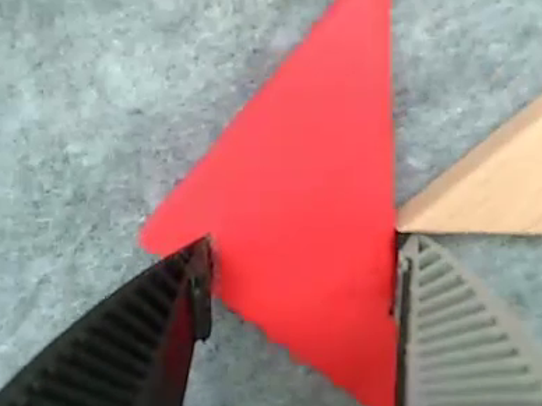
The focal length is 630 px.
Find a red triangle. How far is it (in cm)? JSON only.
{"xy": [306, 205], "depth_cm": 11.6}
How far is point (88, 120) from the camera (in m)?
0.12
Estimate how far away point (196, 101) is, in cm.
11.5
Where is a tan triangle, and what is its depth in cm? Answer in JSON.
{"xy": [531, 172], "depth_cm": 11.4}
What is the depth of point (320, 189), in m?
0.11
